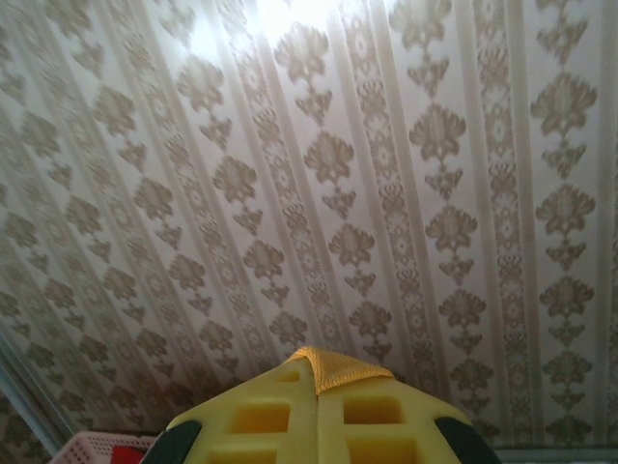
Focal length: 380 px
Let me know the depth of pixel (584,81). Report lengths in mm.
424 millimeters

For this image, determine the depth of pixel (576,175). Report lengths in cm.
46.6 centimeters

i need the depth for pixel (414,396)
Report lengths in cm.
7.0 centimeters

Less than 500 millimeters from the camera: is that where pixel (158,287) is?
nope

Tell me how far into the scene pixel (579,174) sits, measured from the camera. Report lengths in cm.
46.5 centimeters

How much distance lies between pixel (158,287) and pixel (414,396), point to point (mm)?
658 millimeters

